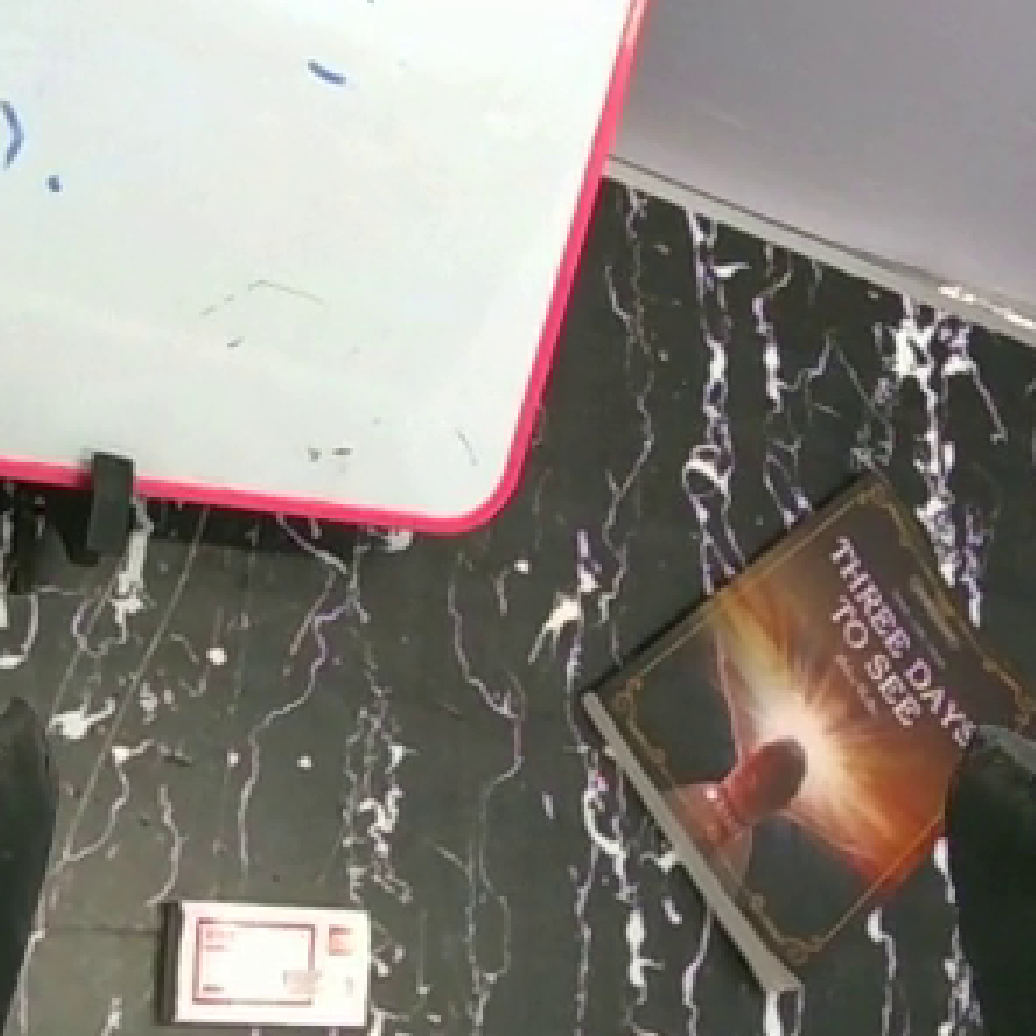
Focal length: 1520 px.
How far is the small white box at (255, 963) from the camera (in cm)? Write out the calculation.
True span ~ 7.0 cm
Edges: (166, 961), (369, 966)
Apparent span = sqrt((369 - 166)**2 + (966 - 961)**2) = 203 px
Distance = focal length * true span / apparent span = 1520 * 7.0 / 203 = 52.4 cm
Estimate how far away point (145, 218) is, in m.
0.454
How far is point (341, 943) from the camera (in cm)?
51.7
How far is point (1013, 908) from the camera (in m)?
0.128
